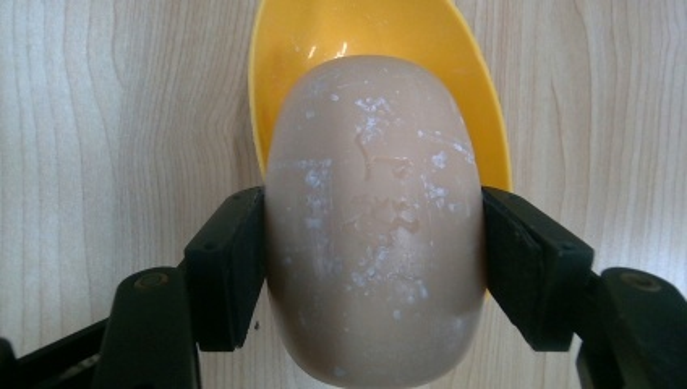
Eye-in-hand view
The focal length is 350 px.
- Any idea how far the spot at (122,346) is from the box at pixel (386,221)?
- Not in frame.
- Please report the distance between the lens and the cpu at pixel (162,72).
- Can't see any cpu.
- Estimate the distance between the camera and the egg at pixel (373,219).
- About 2.9 inches.
